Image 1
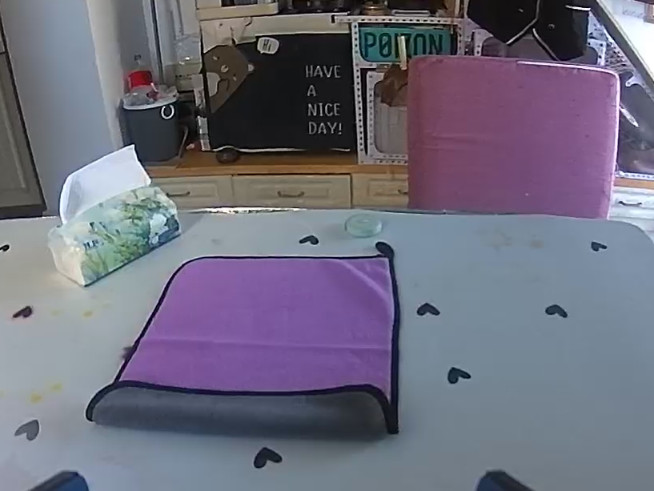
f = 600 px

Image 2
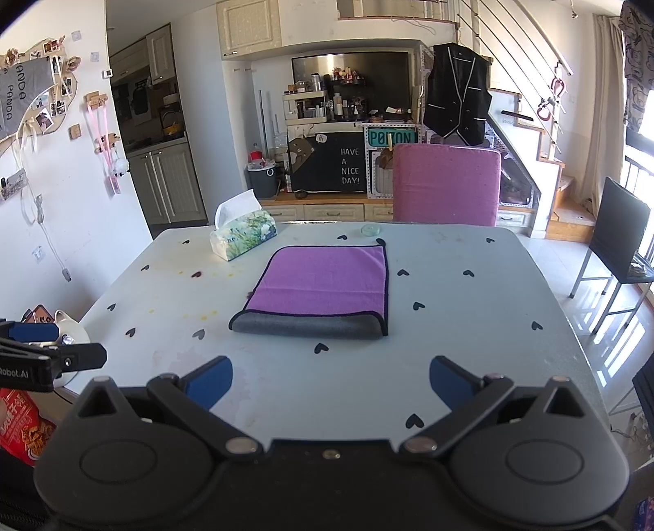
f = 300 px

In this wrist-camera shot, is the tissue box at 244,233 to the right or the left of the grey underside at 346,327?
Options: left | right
left
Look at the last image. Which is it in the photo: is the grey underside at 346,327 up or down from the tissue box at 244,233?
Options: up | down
down
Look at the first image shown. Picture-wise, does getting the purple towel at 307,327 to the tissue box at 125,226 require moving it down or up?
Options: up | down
up
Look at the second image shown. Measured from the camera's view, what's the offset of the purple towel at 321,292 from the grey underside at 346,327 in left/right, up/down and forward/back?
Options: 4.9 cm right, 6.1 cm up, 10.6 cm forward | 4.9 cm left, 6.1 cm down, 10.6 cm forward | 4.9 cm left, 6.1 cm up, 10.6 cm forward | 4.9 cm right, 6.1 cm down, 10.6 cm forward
4.9 cm left, 6.1 cm up, 10.6 cm forward
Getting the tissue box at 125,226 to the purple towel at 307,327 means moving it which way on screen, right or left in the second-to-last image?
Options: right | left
right
